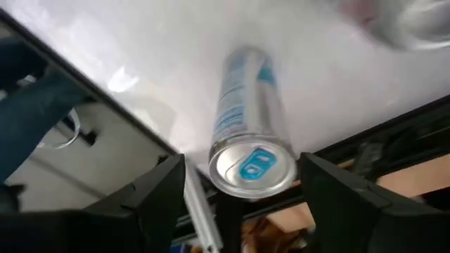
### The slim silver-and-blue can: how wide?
1.9 in

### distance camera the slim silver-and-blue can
5.5 in

